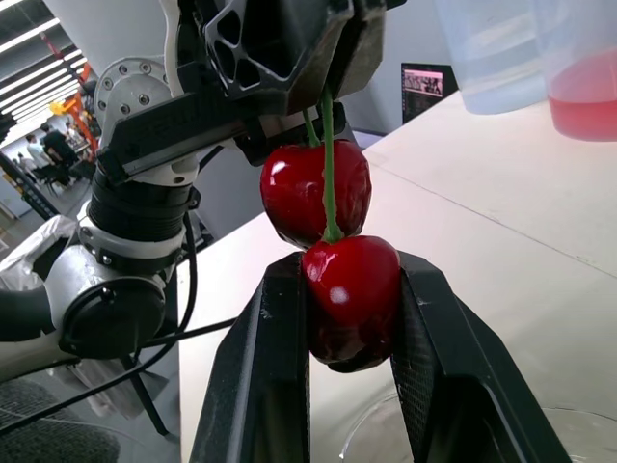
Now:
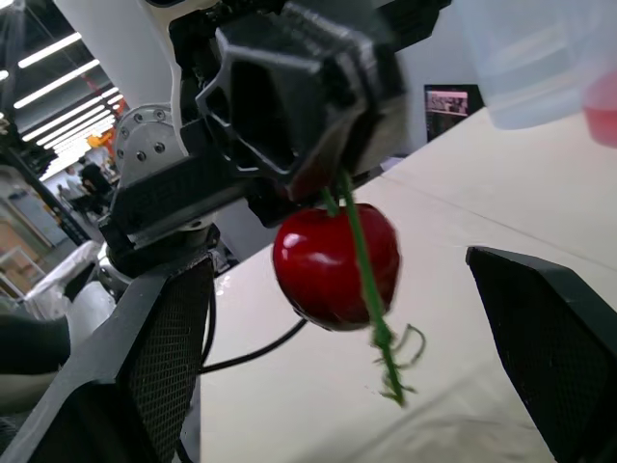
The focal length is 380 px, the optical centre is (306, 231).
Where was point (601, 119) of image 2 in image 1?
[563, 110]
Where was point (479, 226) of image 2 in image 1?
[448, 208]
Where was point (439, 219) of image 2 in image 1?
[411, 200]
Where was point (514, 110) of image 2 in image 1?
[486, 96]
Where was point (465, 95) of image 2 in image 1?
[440, 75]
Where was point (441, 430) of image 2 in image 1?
hidden
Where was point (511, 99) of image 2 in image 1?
[483, 85]
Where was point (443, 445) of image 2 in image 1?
hidden
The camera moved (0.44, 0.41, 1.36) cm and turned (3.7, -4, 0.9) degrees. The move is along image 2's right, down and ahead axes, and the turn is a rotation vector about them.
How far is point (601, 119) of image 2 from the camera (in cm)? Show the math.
Match in image 1: (563, 110)
Lens distortion: too large to triangulate
Depth by eye ~ 43.7 cm
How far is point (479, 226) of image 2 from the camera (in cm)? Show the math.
Match in image 1: (448, 208)
Lens distortion: small
Without the rotation = (448, 208) rotated by (-3.7, 4, -0.9) degrees = (479, 230)
Disparity in y = 230 - 226 = 4 px, too small to triangulate
Depth by eye ~ 44.7 cm
